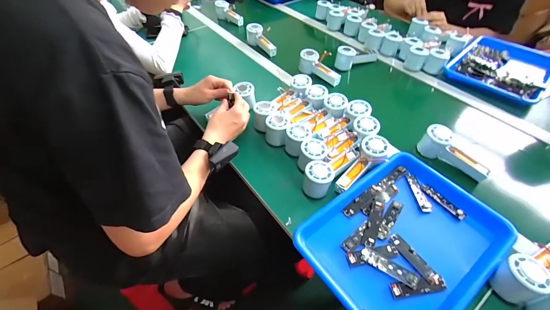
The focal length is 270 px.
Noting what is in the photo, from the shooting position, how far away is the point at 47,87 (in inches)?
10.18

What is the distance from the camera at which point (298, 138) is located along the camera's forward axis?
594 millimetres

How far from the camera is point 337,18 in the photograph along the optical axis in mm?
1053

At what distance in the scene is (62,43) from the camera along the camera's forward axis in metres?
0.25

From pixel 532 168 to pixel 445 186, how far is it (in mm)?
516

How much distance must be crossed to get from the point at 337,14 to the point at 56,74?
103.0 centimetres

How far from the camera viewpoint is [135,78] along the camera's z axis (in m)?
0.29

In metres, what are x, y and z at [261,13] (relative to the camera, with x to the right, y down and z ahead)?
(-0.068, -0.717, 1.353)

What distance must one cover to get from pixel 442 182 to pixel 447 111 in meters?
0.49

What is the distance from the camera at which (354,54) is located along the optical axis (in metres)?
0.86

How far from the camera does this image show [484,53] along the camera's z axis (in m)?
0.94

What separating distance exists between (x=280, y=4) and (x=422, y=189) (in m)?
1.09

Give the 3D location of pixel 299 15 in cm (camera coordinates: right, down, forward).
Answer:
(11.3, -63.3, 121.6)

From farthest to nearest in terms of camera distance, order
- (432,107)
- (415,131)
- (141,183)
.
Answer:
(415,131) → (432,107) → (141,183)

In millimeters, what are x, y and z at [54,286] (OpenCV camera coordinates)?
(-834, 496, 1007)

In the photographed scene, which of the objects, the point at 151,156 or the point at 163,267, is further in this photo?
the point at 163,267

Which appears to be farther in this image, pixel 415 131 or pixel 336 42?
pixel 336 42

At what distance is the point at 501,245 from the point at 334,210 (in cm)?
28.7

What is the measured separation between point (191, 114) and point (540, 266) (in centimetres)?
79.5

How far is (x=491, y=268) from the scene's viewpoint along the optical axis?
44.2 cm

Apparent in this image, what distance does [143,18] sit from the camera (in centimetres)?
106.0

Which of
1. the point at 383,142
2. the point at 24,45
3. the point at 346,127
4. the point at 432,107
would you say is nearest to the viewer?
the point at 24,45

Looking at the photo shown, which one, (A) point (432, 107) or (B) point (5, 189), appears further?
(A) point (432, 107)
